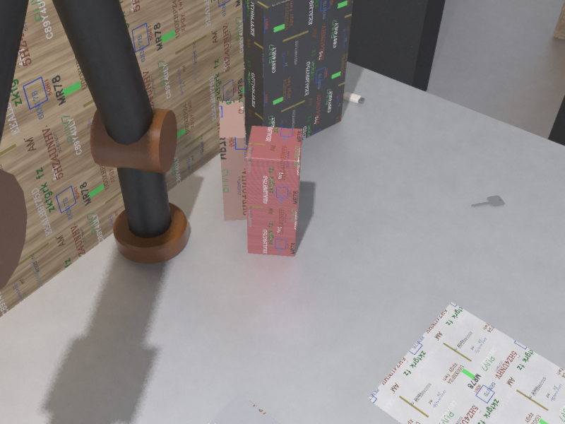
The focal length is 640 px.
The key near (491, 201) or the plug near (353, 97), which one's closer?
A: the plug B: the key
Answer: B
Check if the box near (272, 189) is closer to camera than point (338, 40).
A: No B: Yes
Answer: B
Report the depth value at point (136, 216).
A: 94.2 cm B: 154.7 cm
Answer: A
